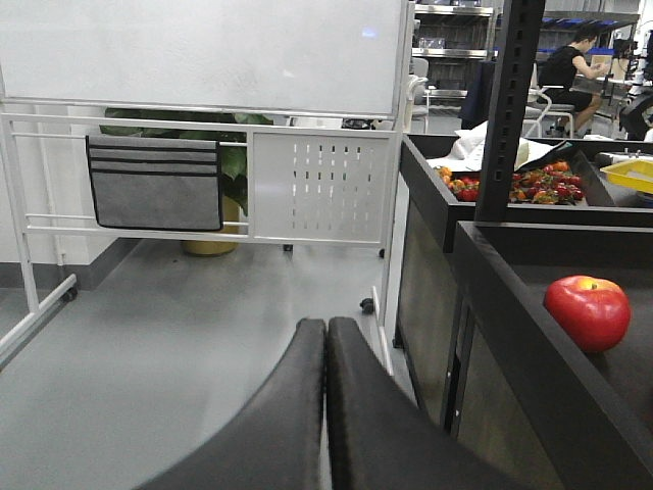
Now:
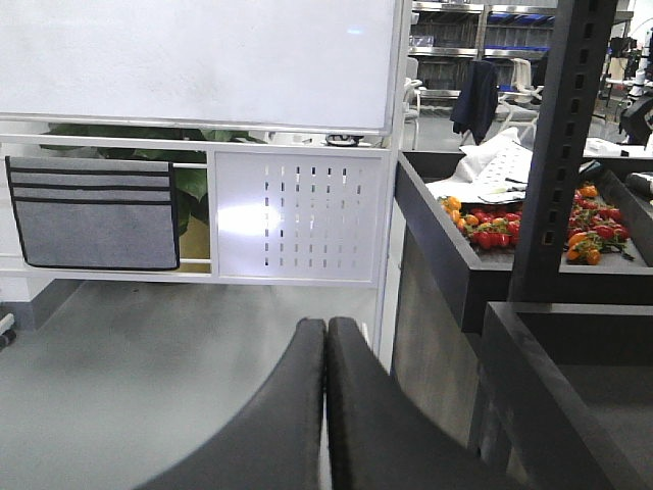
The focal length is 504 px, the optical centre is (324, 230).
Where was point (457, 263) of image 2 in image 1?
[440, 204]
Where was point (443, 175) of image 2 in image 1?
[441, 154]
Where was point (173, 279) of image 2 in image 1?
[217, 238]
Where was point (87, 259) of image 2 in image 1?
[147, 221]
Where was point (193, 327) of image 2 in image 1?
[226, 290]
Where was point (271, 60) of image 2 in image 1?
[301, 58]
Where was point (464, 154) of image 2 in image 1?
[458, 136]
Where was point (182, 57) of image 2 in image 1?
[229, 56]
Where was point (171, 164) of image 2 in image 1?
[218, 143]
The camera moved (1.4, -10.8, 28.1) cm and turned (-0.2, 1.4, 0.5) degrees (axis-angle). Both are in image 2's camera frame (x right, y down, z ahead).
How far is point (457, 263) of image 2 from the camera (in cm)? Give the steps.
Match in image 1: (440, 204)
Lens distortion: small
With the camera's turn undone = (440, 204) rotated by (0.2, -1.4, -0.5) degrees = (427, 201)
Disparity in y = 201 − 263 = -62 px
Pixels from centre = 201 − 230 = -29 px
Depth = (focal length × move down − pixels from centre × move ahead) / disparity = (504 × (-10.8) − (-29) × 28.1) / (-62) = (-5443.2 − (-814.9)) / (-62) = -4628.3 / (-62) = 74.7 cm
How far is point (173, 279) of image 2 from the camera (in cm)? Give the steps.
Match in image 1: (217, 238)
Lens distortion: small
With the camera's turn undone = (217, 238) rotated by (0.2, -1.4, -0.5) degrees = (204, 237)
Disparity in y = 237 − 279 = -42 px
Pixels from centre = 237 − 230 = 7 px
Depth = (focal length × move down − pixels from centre × move ahead) / disparity = (504 × (-10.8) − 7 × 28.1) / (-42) = (-5443.2 − 196.7) / (-42) = -5639.9 / (-42) = 134.3 cm
